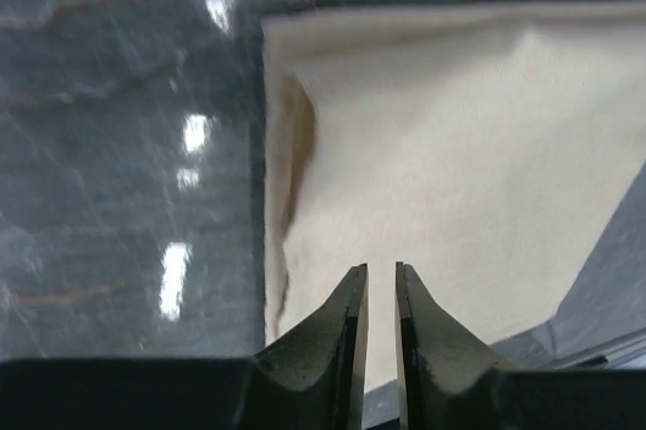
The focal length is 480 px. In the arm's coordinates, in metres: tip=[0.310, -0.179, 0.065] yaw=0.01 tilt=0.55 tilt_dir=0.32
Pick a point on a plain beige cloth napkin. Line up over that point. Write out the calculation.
Plain beige cloth napkin: at (467, 144)
Going straight down, the gripper lands at: (311, 183)
Gap right in the picture ≈ 0.077 m
Gap up in the picture ≈ -0.008 m, after correcting for the viewing angle (in raw pixels, the point is above the landing spot)
Picture right, in the arm's axes = (cos(yaw), sin(yaw)) = (cos(0.01), sin(0.01)) = (1.000, 0.010)
Picture up, in the arm's axes = (-sin(yaw), cos(yaw)) = (-0.010, 1.000)
Move = gap right × picture right + gap up × picture up = 0.077 × (1.000, 0.010) + (-0.008) × (-0.010, 1.000) = (0.077, -0.007) m
New position = tip + move = (0.310, -0.179) + (0.077, -0.007) = (0.387, -0.186) m
Distance to move = √(0.077² + (-0.007)²) = 0.077 m
Lined up before the move (within 0.02 m)? 0.077 ≥ 0.02, so no
